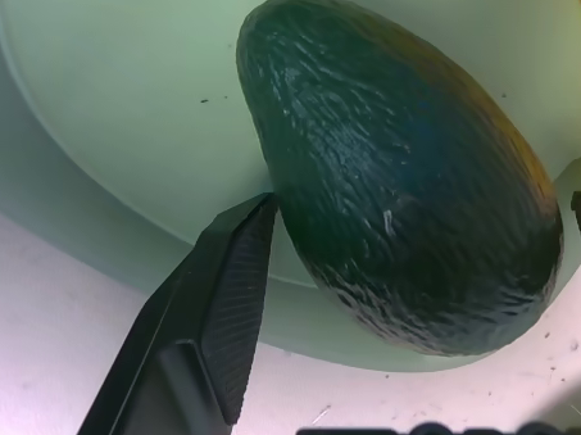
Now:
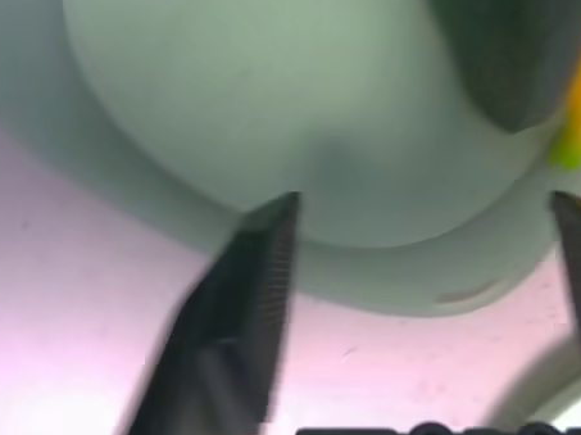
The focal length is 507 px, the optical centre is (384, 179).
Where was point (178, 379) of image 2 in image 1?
on the gripper
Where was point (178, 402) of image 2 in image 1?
on the gripper
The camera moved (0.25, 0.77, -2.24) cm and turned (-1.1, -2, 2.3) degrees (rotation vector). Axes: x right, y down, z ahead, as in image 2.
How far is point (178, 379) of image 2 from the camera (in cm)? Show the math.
Same point in image 1: it moves with the camera, so can't triangulate
Depth ~ 7.6 cm
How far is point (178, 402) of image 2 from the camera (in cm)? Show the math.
Same point in image 1: it moves with the camera, so can't triangulate
Depth ~ 7.3 cm
